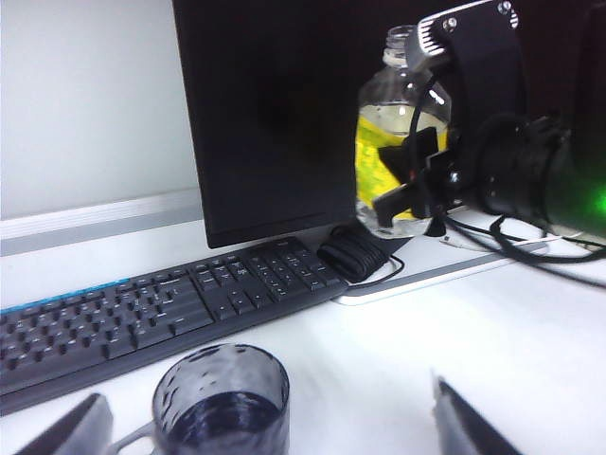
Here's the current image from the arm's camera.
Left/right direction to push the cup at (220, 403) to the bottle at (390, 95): right.
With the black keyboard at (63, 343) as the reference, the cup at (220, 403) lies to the right in the picture.
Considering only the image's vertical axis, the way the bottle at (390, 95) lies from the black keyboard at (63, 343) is up.
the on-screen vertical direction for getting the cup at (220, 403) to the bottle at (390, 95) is up
